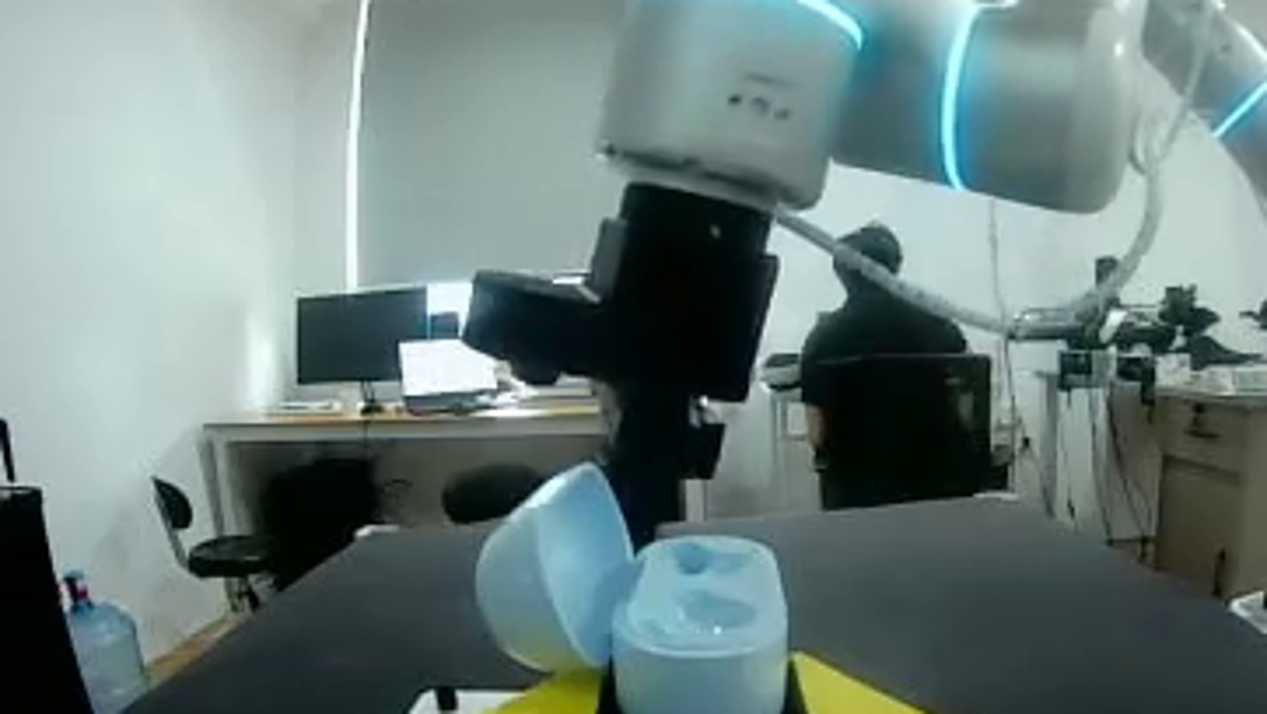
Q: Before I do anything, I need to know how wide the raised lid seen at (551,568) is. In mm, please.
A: roughly 25 mm
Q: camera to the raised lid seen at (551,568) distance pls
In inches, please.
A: roughly 4.3 in
